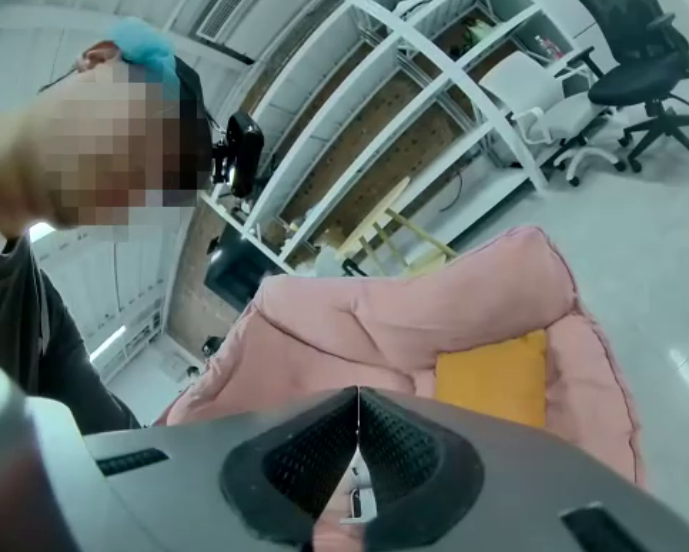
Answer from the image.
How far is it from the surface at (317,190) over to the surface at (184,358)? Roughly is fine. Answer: 16 feet
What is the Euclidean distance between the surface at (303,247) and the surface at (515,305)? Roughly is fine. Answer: 7 feet
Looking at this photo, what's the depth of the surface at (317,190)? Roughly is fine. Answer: 7 feet
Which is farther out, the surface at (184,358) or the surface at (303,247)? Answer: The surface at (184,358)
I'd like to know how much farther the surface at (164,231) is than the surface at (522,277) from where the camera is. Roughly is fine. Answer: 8 feet
